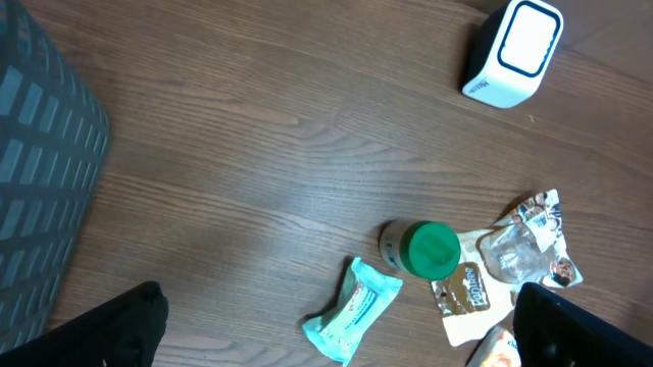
The sideways and vertical offset from the gripper's axis to the dark ribbed bin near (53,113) is 200 millimeters left and 13 millimeters up.
The fingertips would draw level with the dark ribbed bin after a forward move of 166 millimeters.
